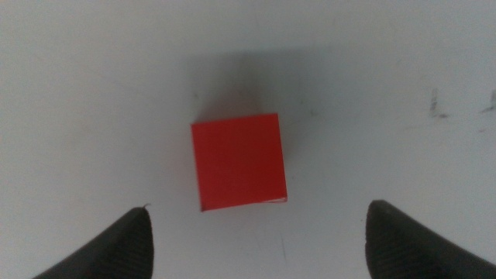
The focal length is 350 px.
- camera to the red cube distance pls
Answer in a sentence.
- The camera sees the red cube at a depth of 0.194 m.
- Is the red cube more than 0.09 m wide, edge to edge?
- no
